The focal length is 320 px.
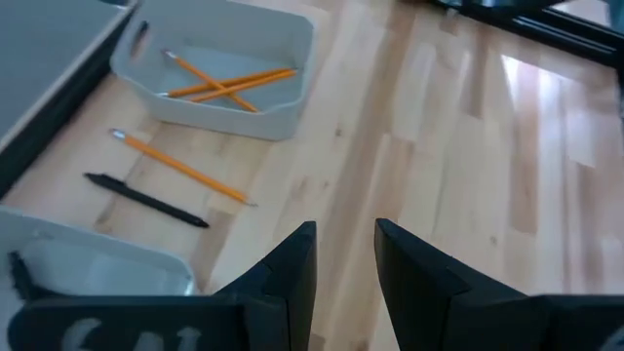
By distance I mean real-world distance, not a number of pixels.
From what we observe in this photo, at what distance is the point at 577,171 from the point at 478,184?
165mm

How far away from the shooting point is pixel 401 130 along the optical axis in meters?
0.43

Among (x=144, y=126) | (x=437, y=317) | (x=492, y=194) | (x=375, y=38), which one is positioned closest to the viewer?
(x=437, y=317)

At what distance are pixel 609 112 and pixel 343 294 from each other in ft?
1.74

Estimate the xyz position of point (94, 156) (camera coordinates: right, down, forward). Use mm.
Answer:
(-247, -25, 350)

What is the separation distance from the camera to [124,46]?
32.6 centimetres

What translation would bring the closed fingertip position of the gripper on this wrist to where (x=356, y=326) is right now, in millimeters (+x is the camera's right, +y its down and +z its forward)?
(32, 130, 210)

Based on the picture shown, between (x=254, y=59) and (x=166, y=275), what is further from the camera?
(x=254, y=59)

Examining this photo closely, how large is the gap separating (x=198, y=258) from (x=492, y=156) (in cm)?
39.7

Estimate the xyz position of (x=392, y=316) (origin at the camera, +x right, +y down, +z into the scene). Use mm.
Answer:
(22, 39, 89)

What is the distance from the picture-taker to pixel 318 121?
1.357ft

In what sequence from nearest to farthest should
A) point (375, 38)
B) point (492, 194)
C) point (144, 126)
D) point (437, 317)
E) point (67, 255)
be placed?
1. point (437, 317)
2. point (67, 255)
3. point (144, 126)
4. point (492, 194)
5. point (375, 38)

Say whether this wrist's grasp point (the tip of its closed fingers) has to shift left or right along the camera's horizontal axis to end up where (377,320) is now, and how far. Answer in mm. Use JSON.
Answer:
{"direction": "right", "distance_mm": 54}

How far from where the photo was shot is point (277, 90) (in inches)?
16.52

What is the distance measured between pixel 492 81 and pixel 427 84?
0.12 meters

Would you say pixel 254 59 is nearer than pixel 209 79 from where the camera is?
No

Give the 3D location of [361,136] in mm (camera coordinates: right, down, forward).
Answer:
(60, -55, 413)

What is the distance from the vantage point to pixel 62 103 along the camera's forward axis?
35.3 centimetres

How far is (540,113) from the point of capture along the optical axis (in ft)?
1.58

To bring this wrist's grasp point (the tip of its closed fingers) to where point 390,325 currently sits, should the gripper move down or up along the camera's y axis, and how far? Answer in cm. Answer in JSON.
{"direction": "down", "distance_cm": 13.2}

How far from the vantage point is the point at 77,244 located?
0.30 m

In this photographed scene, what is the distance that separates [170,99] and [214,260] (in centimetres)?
17.6

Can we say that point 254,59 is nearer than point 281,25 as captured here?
No

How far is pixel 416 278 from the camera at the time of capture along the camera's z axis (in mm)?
71

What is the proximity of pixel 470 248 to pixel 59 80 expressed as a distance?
1.724 ft

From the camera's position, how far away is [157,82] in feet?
1.30

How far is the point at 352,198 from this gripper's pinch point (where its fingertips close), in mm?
269
